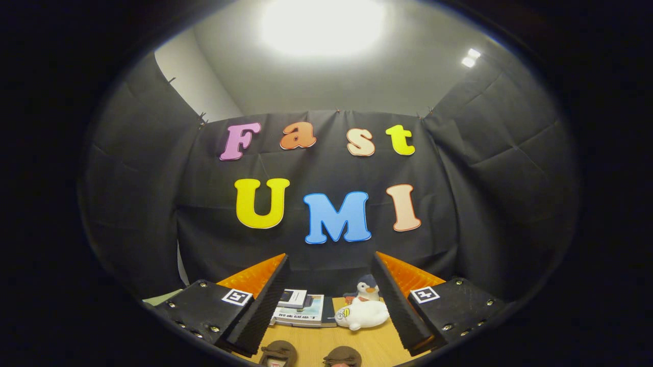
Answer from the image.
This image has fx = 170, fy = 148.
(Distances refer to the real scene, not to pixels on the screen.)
> How far would I have to move to get from pixel (404, 106) to pixel (214, 210) in a straight line?
299.8 cm
> For this image, determine the depth of pixel (255, 177).
92.0 cm
> From where the camera is, is the books seen at (303, 312) the more distant one compared to pixel (422, 247)?
no
> Depth to pixel (214, 210), please.
82.0 cm
> Which is closer to the camera if you compare pixel (404, 106) and pixel (338, 238)?
pixel (338, 238)
> please estimate depth for pixel (269, 165)
95.3 cm
> depth from camera for pixel (364, 266)
78.4 cm
> For the log: distance between pixel (338, 238) and the books seen at (303, 312)?
47.3 cm
